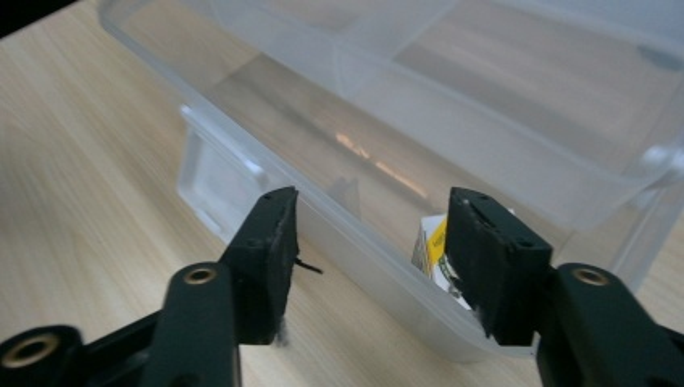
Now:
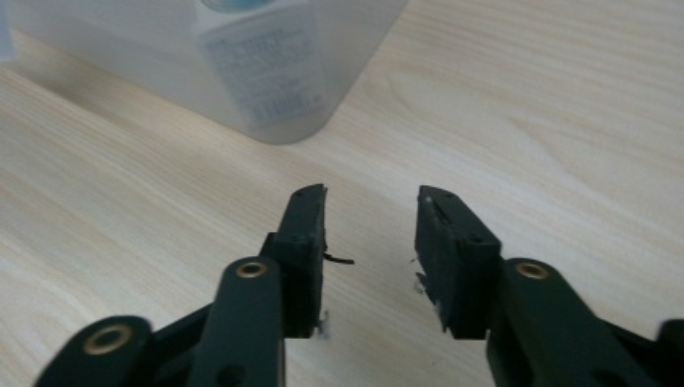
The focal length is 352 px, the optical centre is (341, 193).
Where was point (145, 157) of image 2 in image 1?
[343, 333]
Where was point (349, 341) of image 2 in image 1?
out of view
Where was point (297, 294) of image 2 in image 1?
on the gripper
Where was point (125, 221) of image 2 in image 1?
out of view
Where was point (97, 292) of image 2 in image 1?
out of view
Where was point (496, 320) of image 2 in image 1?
on the gripper
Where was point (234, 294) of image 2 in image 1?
on the gripper
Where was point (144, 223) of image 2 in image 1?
out of view
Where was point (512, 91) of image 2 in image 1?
out of view
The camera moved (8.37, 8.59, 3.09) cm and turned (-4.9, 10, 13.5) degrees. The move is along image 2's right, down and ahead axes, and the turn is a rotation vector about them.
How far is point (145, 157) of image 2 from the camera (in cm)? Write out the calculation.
Same point in image 1: (343, 333)
Lens distortion: small
Without the rotation = (343, 333) rotated by (4.9, -10, -13.5) degrees = (311, 303)
Disparity in x = 311 - 145 = 166 px
Pixels from centre = 311 - 341 = -30 px
Depth = (focal length * move right - pixels from centre * move ahead) / disparity = (352 * 8.37 - (-30) * 3.09) / 166 = (2946.24 - (-92.7)) / 166 = 3038.94 / 166 = 18.3 cm
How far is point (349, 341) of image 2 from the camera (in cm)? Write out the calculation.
Same point in image 1: out of view, so can't triangulate
Depth by eye ≈ 14.3 cm
